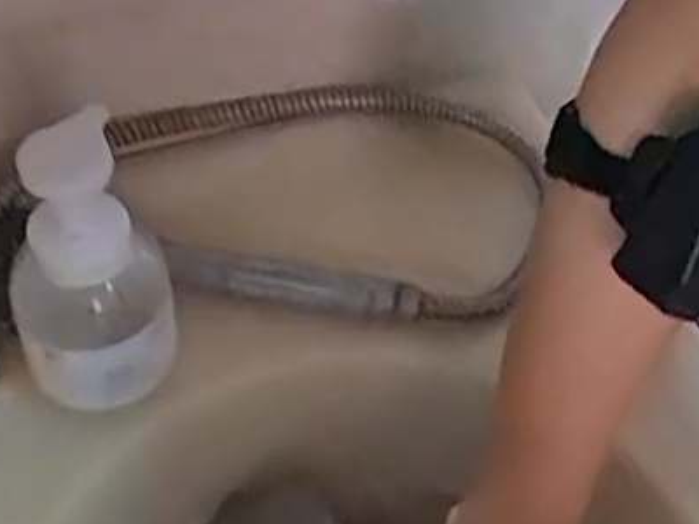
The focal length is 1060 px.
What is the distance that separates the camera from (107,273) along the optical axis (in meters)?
0.474

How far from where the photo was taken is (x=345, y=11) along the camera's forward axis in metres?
0.598

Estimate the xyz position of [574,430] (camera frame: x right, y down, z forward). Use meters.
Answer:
(0.092, 0.069, 0.435)

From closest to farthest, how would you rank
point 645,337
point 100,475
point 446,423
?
point 645,337 < point 100,475 < point 446,423

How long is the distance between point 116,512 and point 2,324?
0.360 ft

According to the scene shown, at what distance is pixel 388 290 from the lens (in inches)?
21.99

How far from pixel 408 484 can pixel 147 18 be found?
289 millimetres

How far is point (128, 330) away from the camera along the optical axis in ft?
1.611

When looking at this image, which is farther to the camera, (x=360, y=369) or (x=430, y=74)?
(x=430, y=74)

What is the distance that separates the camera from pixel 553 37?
0.683 meters

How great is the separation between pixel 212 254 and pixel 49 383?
0.113m

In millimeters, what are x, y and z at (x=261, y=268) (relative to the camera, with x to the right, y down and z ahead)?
(-47, 3, 580)

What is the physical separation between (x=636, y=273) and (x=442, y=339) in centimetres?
21.0

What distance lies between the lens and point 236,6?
1.817ft

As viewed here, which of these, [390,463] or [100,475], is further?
[390,463]

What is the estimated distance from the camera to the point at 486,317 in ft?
1.863

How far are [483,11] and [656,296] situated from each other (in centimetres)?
33.4

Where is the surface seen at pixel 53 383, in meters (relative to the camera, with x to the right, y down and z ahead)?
(-0.134, 0.055, 0.499)

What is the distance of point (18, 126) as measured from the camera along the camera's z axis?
575 mm

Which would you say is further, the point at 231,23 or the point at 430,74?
the point at 430,74

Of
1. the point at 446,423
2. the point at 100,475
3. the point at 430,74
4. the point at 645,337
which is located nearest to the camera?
the point at 645,337

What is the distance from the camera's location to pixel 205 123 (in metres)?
0.628
